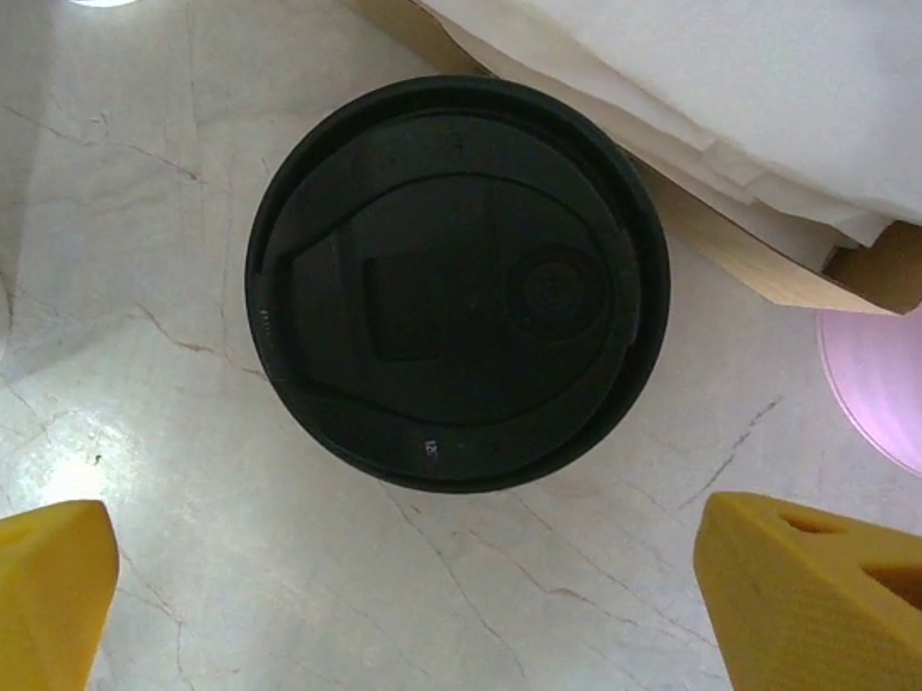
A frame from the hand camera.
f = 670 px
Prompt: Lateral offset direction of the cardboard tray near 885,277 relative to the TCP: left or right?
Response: Right.

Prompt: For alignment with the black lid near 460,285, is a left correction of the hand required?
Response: No.

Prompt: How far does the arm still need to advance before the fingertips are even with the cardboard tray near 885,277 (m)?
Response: 0.07 m.

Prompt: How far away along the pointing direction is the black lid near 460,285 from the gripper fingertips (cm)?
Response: 5 cm.

